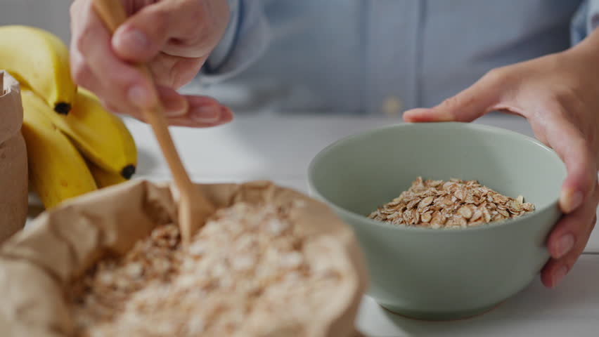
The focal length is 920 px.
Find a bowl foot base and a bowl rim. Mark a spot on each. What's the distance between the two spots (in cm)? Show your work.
Bowl foot base: pixel (439, 315), depth: about 57.6 cm
Bowl rim: pixel (422, 229), depth: about 53.2 cm
Gap in the image plane: about 5.9 cm
Depth gap = 57.6 - 53.2 = 4.4 cm
Distance = sqrt(gap in the image plane^2 + depth gap^2) = sqrt(5.9^2 + 4.4^2) = 7.4 cm
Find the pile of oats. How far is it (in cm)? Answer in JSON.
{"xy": [450, 205], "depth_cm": 62.6}
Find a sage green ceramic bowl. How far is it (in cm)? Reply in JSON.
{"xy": [452, 251], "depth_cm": 53.6}
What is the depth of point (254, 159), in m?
0.822
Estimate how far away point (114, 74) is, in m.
0.565
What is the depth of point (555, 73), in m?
0.691
